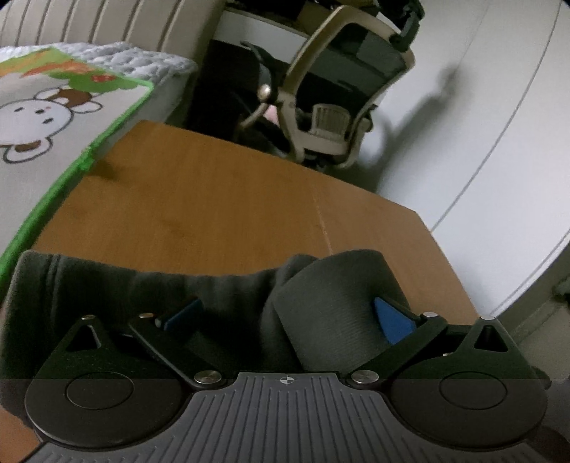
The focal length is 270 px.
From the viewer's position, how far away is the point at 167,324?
3.67 inches

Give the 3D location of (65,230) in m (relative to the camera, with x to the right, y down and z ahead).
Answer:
(-0.176, -0.004, 0.159)

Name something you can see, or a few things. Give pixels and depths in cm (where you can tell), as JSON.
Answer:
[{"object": "folded garment", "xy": [178, 303]}, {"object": "dark grey garment", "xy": [228, 303]}, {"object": "office chair", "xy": [342, 93], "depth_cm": 85.4}, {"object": "wooden table", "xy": [214, 199], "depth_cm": 26.6}, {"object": "play mat", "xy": [53, 118]}]

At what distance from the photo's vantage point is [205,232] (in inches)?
8.96

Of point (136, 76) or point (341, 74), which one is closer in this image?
point (136, 76)

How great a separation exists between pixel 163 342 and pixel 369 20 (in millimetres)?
842

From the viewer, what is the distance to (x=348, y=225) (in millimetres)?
343

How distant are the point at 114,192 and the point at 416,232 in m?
0.453

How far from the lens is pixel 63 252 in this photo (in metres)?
0.147

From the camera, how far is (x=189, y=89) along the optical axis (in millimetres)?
1046

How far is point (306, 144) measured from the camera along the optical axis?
0.841m

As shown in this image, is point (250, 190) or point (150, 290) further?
point (250, 190)

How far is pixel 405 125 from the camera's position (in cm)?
106.1

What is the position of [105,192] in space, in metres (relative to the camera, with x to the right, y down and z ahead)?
(-0.169, -0.041, 0.206)

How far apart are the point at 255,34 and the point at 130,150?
40.84 inches

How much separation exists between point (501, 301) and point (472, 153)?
19.40 inches

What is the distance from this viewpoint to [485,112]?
2.159 ft

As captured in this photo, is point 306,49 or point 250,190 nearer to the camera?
point 250,190
